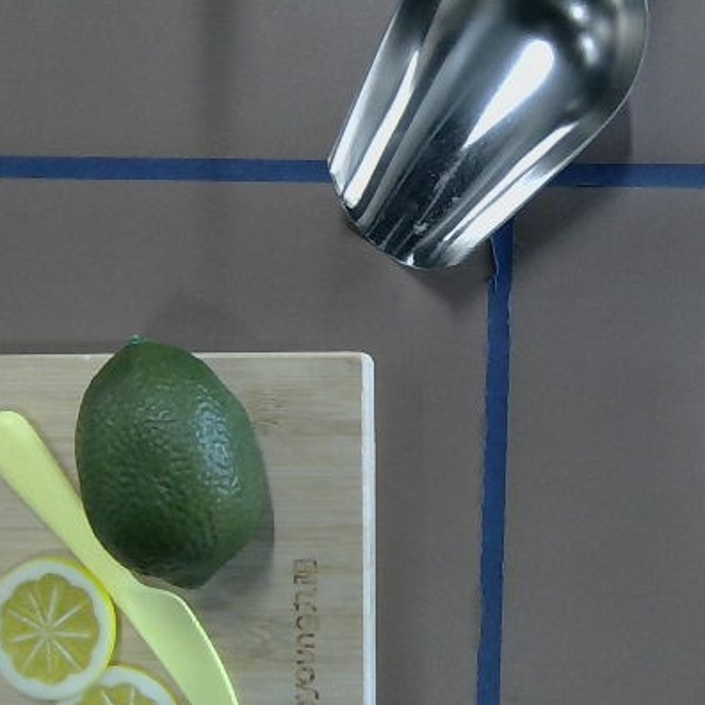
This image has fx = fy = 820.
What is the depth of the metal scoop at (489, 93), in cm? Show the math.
Actual size ≈ 9.2 cm
Edges: (383, 40), (587, 142)
Size in pixels = √((587 - 383)² + (142 - 40)²) = 228 px
Depth = focal length × actual size / size in pixels = 820 × 9.2 / 228 = 33.1 cm
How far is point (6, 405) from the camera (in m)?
0.353
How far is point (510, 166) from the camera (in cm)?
33.5
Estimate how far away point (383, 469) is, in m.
0.357
